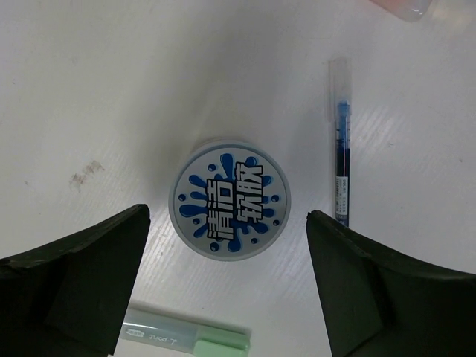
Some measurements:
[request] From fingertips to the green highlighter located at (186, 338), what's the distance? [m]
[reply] 0.136 metres.
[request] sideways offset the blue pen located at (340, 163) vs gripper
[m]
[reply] Right: 0.082 metres.
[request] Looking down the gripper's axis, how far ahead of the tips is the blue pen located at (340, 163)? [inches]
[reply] 2.6 inches.
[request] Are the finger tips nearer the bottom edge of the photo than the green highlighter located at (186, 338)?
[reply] No.
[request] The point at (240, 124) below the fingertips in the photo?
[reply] No.
